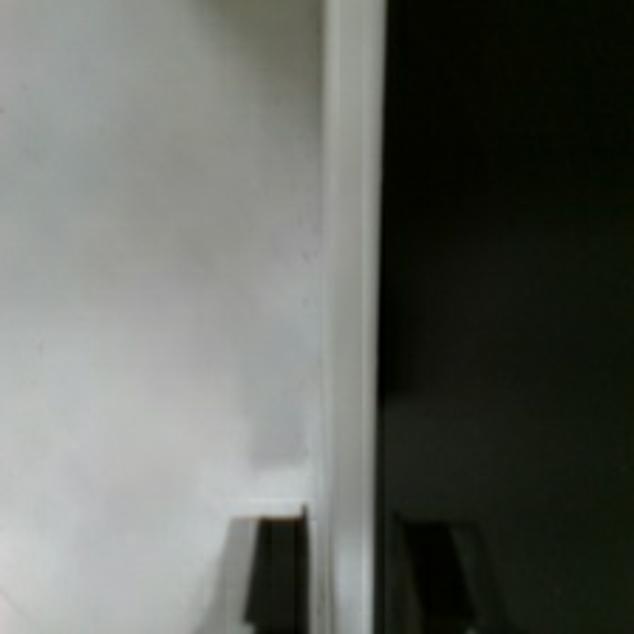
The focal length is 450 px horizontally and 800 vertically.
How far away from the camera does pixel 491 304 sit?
0.097m

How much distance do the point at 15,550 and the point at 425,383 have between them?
0.339ft

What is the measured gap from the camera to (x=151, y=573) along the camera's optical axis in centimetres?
11.5

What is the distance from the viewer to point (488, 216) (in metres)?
0.093

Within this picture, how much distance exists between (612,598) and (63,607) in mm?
143

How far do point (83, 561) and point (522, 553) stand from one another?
110 mm

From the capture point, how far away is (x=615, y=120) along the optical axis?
0.299ft

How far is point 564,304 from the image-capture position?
3.86 inches

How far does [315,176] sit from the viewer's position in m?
0.099

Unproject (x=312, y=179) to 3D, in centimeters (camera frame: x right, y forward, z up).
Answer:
(-0.2, 9.9, 1.7)

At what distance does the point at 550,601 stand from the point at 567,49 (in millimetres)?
77

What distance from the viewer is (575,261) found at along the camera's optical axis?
0.316 feet

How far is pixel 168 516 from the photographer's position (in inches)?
4.43

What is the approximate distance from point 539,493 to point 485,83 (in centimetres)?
5.7

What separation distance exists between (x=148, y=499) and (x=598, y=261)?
10.9cm

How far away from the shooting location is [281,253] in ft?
0.334

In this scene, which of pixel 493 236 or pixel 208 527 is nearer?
pixel 493 236

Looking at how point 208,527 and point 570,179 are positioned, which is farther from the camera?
point 208,527

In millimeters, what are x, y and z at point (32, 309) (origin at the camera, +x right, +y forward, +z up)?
(-65, 101, 0)

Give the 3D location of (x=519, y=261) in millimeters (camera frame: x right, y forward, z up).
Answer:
(42, 95, 6)
